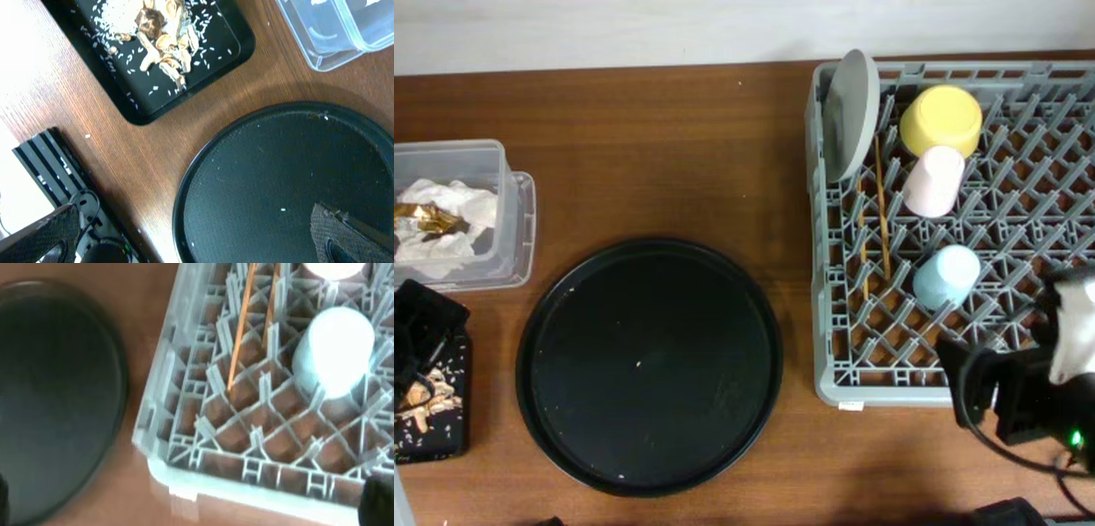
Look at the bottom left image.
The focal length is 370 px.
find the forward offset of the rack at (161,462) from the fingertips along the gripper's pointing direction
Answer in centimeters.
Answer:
25.0 cm.
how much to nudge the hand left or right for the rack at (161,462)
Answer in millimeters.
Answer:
Left by 24 mm.
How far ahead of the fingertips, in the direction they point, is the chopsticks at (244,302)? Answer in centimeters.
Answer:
38.3 cm.
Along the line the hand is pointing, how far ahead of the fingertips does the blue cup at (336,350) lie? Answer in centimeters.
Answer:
23.7 cm.
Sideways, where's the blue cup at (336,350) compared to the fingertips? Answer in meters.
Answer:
Right by 0.138 m.
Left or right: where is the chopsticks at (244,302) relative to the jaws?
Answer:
Right.
